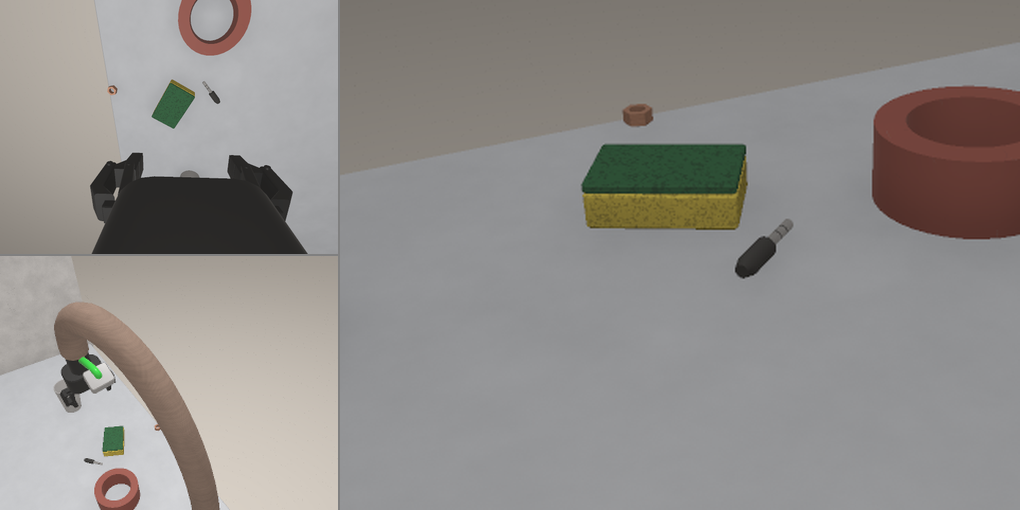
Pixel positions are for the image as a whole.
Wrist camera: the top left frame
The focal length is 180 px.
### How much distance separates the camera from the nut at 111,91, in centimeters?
about 43.4 centimeters

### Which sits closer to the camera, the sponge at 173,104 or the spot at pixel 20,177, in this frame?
the sponge at 173,104

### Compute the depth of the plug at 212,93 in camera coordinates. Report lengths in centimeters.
about 39.5 centimeters

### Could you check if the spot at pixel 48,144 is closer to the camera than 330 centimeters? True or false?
true

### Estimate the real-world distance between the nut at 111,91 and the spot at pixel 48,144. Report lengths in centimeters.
about 135.5 centimeters

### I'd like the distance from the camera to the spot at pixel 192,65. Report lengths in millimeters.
about 383 millimeters

